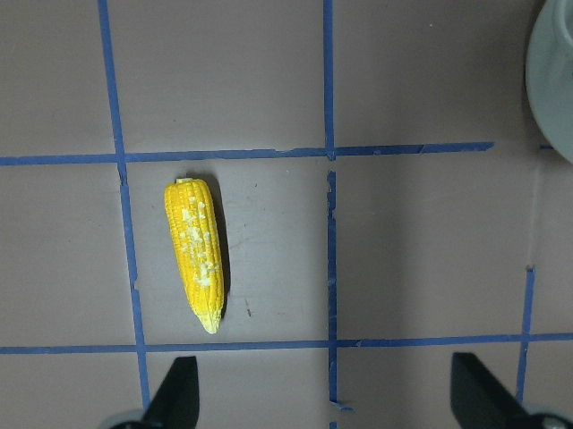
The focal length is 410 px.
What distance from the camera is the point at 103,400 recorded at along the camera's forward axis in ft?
1.768

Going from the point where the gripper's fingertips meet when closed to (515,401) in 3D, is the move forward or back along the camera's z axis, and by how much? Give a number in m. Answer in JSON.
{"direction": "back", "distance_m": 0.048}

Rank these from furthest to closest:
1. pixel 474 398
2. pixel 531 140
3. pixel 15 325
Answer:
pixel 15 325, pixel 531 140, pixel 474 398

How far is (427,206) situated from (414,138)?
81 millimetres

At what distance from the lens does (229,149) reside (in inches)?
18.56

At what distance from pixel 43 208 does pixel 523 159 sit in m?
0.558

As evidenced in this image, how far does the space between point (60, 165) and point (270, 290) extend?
0.284 metres

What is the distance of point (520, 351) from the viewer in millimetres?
520

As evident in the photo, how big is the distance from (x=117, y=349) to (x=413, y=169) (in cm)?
42.6

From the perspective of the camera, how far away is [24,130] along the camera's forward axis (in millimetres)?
467

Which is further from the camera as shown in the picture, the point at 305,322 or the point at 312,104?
the point at 305,322

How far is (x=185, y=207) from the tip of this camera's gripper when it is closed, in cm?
32.0

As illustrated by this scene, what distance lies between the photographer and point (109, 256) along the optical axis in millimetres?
499

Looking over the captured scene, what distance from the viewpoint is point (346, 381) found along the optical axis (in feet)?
1.741

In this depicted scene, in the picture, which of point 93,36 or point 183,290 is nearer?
point 93,36

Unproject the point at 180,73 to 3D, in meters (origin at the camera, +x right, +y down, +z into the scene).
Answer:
(-0.120, -0.154, 0.454)

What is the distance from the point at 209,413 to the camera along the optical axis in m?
0.542

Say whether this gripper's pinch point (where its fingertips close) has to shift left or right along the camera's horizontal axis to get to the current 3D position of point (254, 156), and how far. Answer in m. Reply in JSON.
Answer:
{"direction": "left", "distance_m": 0.052}

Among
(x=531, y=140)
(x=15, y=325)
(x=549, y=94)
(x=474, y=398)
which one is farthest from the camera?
(x=15, y=325)

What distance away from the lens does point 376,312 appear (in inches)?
20.11

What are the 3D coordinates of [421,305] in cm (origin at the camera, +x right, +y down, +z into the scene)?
(16.0, 11.3, 50.8)

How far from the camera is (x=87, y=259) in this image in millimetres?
499

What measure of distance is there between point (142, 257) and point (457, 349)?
40.5 cm

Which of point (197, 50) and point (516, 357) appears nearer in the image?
point (197, 50)

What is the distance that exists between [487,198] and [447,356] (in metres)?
0.204

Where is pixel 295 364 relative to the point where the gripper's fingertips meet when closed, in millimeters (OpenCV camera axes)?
(-6, 133, 366)

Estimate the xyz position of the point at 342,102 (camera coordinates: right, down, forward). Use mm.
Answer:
(58, -123, 458)
